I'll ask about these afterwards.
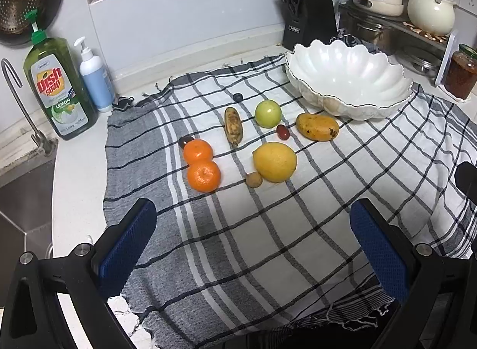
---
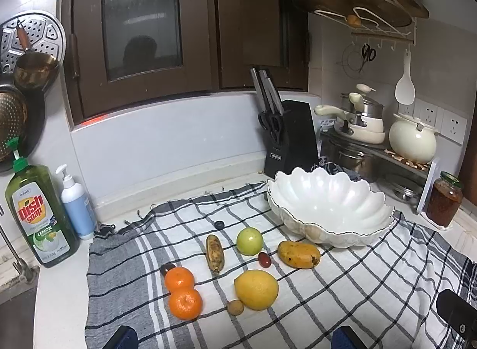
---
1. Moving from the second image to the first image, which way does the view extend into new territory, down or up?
down
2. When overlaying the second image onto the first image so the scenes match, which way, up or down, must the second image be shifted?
up
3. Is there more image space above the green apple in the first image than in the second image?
no
